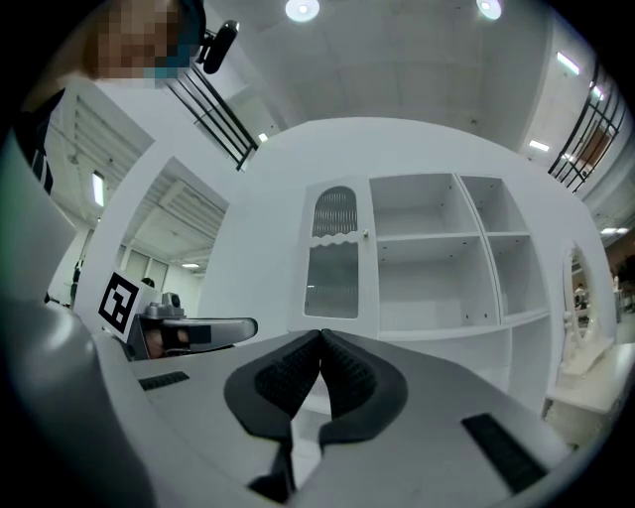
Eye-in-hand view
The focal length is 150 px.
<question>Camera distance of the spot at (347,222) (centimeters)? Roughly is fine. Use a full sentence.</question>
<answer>The distance between the lens and the spot at (347,222) is 56 cm.</answer>
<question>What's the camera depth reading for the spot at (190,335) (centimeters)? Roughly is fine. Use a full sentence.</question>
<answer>The distance from the camera to the spot at (190,335) comes out to 11 cm.</answer>
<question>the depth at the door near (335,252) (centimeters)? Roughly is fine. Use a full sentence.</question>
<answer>Along the camera's viewing axis, the door near (335,252) is 53 cm out.</answer>
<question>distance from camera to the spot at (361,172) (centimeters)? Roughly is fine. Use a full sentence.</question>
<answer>The camera sees the spot at (361,172) at a depth of 101 cm.</answer>
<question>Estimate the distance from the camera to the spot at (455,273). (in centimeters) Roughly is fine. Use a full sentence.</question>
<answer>Along the camera's viewing axis, the spot at (455,273) is 55 cm out.</answer>
